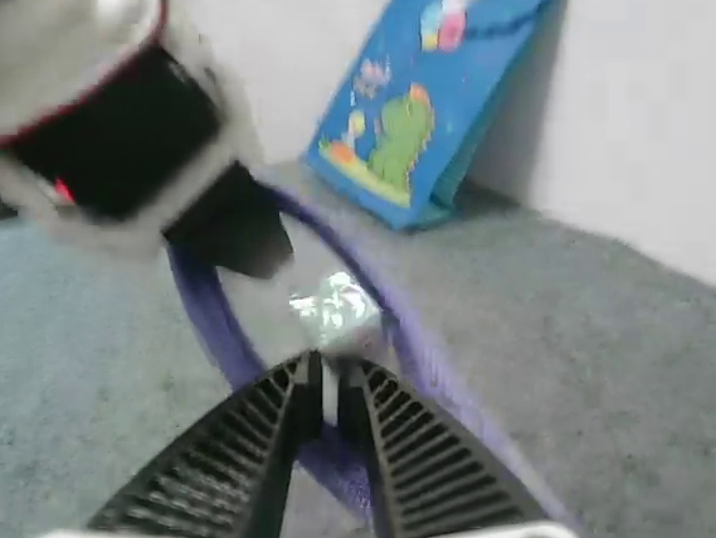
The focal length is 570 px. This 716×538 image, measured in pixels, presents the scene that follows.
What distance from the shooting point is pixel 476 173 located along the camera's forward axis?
626mm

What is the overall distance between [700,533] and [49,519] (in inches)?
12.24

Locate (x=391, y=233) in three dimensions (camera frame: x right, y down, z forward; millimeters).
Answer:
(31, -33, 522)

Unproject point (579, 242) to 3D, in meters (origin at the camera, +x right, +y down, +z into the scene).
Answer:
(0.199, -0.024, 0.507)

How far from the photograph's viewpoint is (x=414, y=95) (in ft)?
1.78

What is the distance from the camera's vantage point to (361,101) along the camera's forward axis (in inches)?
23.28

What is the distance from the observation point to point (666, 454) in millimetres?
308

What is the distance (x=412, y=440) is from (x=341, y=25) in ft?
2.45

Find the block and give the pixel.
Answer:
[335, 309]

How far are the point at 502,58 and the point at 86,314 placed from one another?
1.282 ft

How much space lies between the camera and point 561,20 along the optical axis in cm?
49.5

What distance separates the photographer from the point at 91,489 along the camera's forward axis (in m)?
0.29

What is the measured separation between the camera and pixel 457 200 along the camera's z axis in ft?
1.91

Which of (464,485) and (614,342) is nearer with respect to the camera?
(464,485)

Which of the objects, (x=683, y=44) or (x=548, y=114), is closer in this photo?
(x=683, y=44)

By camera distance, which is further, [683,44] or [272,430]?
[683,44]

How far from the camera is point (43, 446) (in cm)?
31.3

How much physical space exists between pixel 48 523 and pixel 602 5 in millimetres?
520

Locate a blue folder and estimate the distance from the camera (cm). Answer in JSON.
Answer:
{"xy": [443, 88], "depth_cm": 52.2}
